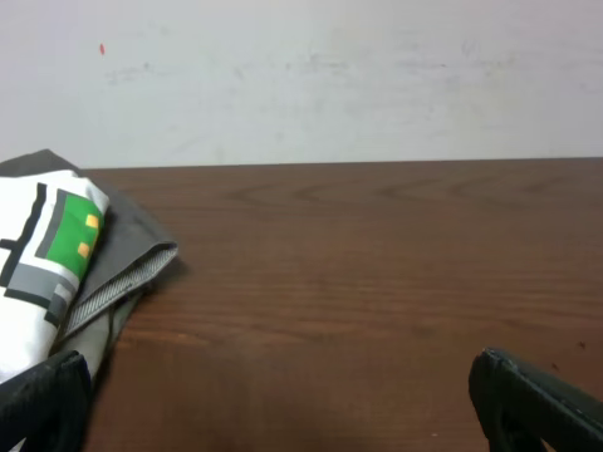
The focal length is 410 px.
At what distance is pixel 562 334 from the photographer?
1.097 feet

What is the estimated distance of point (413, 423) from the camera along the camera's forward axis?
0.864ft

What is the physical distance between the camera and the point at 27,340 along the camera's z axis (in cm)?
23.0

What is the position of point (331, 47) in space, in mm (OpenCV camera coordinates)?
(38, -235, 537)

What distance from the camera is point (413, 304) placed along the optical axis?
36.0 cm

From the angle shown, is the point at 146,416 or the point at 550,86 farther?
the point at 550,86

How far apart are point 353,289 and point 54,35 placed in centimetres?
48.9

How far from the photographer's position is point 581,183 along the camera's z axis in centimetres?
57.3

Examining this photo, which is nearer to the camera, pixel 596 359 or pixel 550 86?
pixel 596 359

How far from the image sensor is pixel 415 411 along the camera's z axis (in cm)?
27.1

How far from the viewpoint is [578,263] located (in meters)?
0.417

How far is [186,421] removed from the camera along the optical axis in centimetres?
25.9

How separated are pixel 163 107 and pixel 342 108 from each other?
24.9cm

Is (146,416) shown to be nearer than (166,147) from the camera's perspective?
Yes

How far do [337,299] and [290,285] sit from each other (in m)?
0.045

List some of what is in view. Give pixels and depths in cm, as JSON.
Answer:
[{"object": "pale wall", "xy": [354, 75], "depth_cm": 55.8}]

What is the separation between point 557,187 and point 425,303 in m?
0.329

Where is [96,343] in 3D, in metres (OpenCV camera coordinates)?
(-0.145, 0.083, 0.280)
